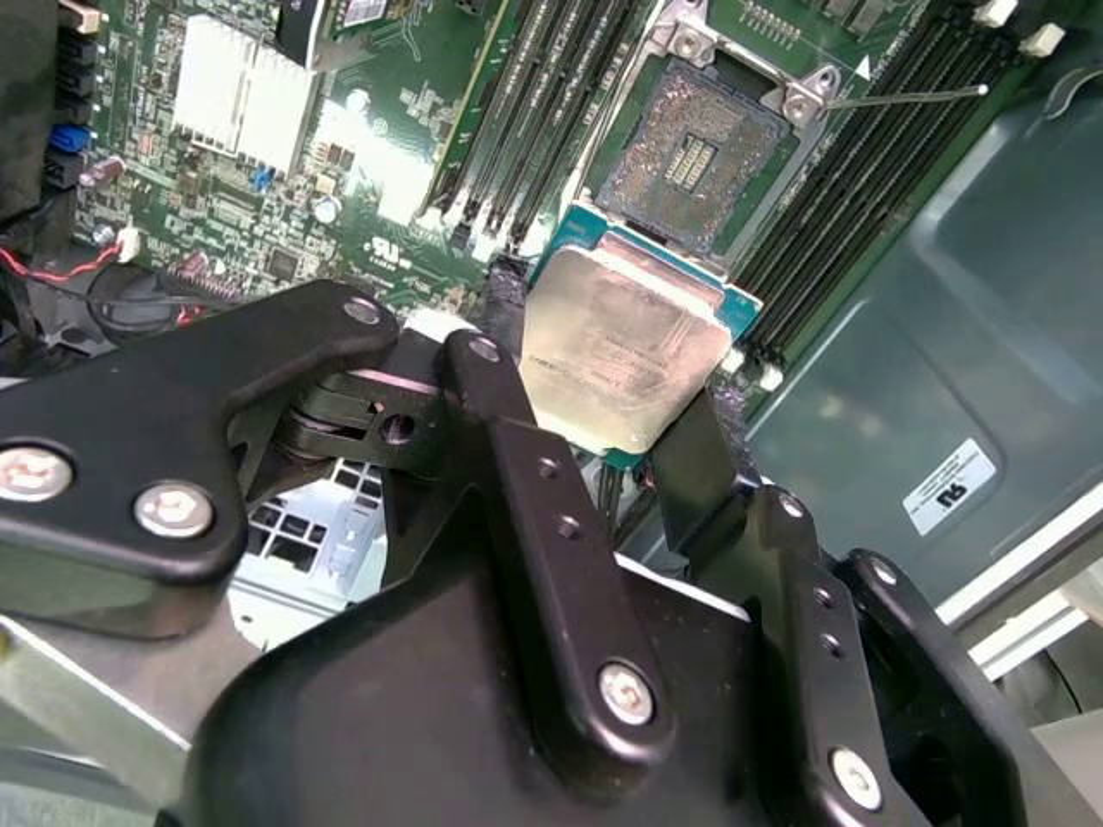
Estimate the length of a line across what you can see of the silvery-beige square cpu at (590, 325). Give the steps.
Actual size ≈ 4.2 cm
Edge pixels: (530, 290), (697, 390)
Size in the image = sqrt((697 - 530)^2 + (390 - 290)^2) = 195 px
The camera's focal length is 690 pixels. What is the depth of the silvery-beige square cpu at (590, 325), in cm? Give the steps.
Depth = focal length * actual size / size in the image = 690 * 4.2 / 195 = 14.9 cm
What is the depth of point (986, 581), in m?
0.17
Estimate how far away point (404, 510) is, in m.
0.11
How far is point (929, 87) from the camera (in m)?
0.24
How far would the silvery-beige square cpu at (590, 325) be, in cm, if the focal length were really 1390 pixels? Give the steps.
Depth = focal length * actual size / size in the image = 1390 * 4.2 / 195 = 29.9 cm
